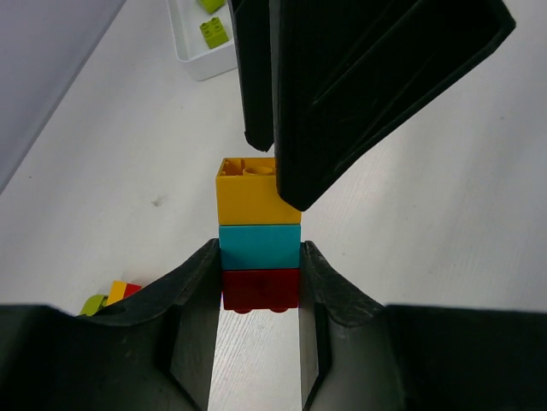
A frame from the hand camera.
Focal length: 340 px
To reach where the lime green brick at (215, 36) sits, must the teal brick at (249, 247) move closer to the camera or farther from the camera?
farther
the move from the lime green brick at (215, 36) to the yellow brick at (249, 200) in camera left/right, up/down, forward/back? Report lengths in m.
0.069 meters to the right, 0.242 meters down, 0.346 meters back
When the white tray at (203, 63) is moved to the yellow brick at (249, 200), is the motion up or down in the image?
down
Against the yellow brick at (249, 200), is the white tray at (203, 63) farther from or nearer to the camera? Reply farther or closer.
farther
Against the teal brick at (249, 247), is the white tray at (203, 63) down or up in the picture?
up
